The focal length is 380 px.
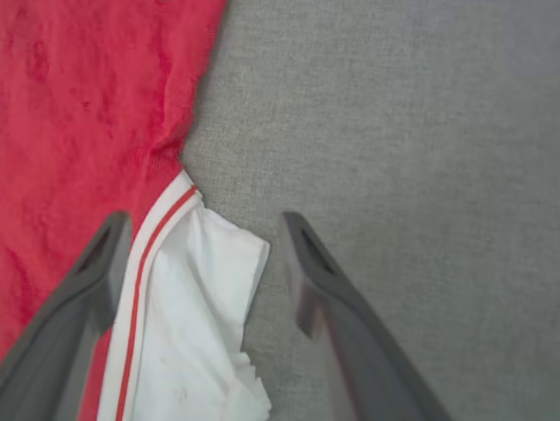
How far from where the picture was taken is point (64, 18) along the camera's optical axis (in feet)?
0.739

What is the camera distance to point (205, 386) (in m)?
0.183

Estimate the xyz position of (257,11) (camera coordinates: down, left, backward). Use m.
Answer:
(-0.115, 0.013, -0.216)

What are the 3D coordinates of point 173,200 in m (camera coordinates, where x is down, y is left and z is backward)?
(-0.006, 0.057, -0.195)

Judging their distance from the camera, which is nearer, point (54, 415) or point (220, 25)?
point (54, 415)

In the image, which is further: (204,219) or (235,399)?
(204,219)

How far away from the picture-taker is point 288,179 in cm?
20.3

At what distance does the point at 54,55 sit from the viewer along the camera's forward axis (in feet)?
0.726

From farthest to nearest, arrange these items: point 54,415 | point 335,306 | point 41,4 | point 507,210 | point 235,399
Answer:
point 41,4
point 507,210
point 235,399
point 335,306
point 54,415

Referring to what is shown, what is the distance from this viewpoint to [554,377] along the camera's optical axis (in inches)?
7.48

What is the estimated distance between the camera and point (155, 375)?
0.639ft

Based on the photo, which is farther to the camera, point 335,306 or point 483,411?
point 483,411

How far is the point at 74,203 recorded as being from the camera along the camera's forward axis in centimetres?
20.7

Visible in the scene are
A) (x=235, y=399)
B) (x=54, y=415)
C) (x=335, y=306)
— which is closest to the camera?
(x=54, y=415)

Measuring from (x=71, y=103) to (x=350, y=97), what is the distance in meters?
0.167

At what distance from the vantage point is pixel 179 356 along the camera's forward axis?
18.9 cm

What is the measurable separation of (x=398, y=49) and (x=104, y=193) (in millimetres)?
178

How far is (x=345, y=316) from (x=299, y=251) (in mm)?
21

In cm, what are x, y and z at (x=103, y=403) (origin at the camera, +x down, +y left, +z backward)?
(10.9, 9.7, -19.7)

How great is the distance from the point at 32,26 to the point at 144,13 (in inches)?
3.40

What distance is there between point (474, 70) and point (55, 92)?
0.239 metres

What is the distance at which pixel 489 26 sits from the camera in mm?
209

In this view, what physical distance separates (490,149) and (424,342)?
0.318 ft
